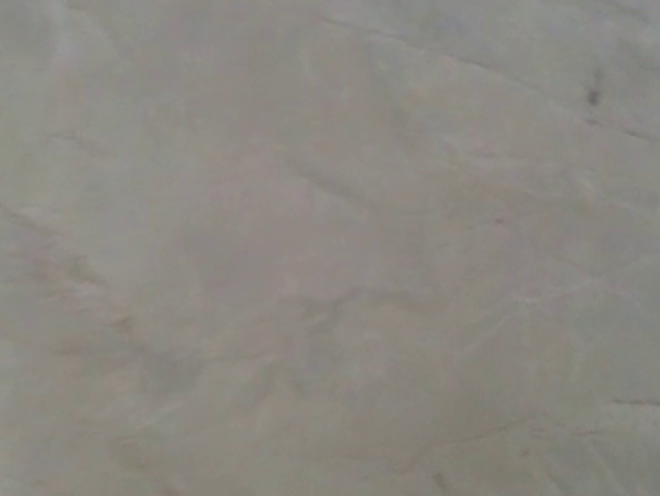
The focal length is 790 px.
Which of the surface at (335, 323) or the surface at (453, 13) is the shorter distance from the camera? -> the surface at (335, 323)
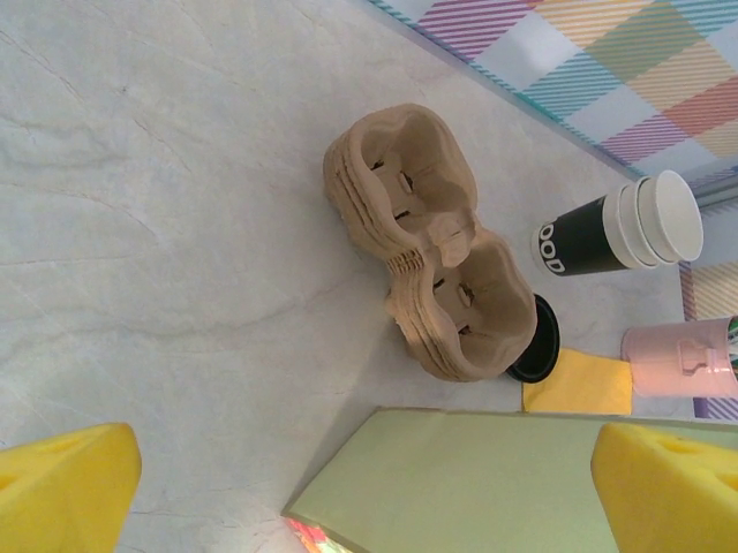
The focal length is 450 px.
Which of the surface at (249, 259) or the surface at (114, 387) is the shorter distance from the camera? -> the surface at (114, 387)
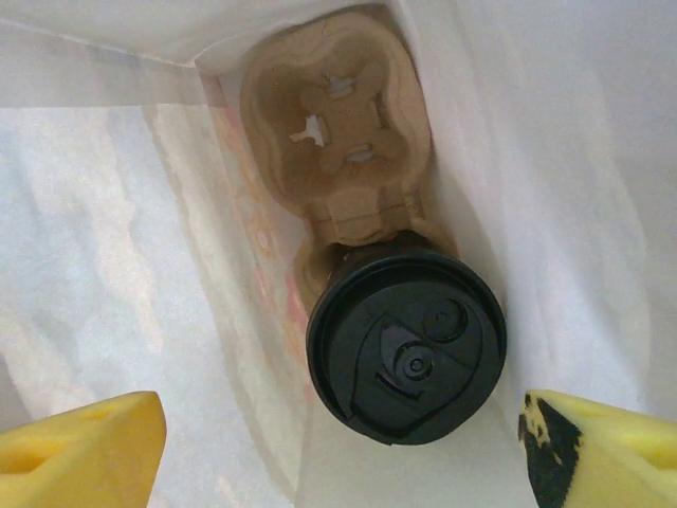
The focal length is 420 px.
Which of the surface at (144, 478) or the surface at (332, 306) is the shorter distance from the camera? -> the surface at (144, 478)
